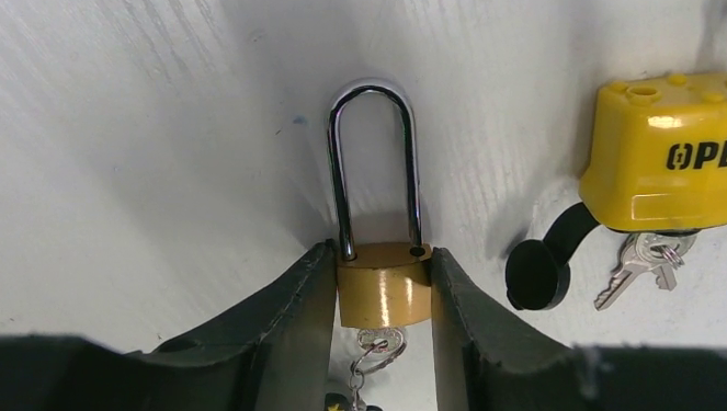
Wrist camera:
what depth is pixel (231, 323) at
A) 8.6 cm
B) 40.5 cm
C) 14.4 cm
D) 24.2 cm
A
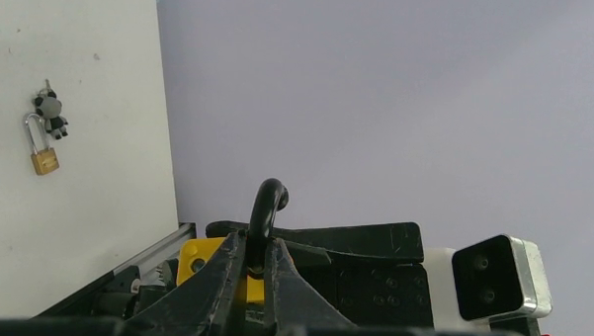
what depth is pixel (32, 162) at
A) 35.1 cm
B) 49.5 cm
B
